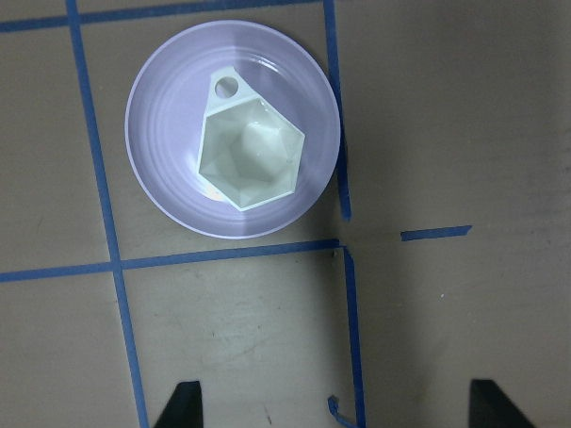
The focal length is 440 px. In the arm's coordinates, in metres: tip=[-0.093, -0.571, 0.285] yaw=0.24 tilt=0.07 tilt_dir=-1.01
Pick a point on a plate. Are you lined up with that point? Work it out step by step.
Plate: at (168, 94)
Spot straight below the gripper: (310, 235)
Offset right in the picture: about -0.135 m
Offset up in the picture: about 0.140 m
Picture right, in the arm's axes = (cos(yaw), sin(yaw)) = (cos(0.24), sin(0.24)) = (0.971, 0.238)
Picture up, in the arm's axes = (-sin(yaw), cos(yaw)) = (-0.238, 0.971)
Move = offset right * picture right + offset up * picture up = -0.135 * (0.971, 0.238) + 0.140 * (-0.238, 0.971) = (-0.164, 0.104) m
New position = tip + move = (-0.093, -0.571) + (-0.164, 0.104) = (-0.257, -0.467) m
Length of the move = sqrt((-0.164)^2 + 0.104^2) = 0.194 m
Lined up (within 0.02 m)? 0.194 >= 0.02, so no
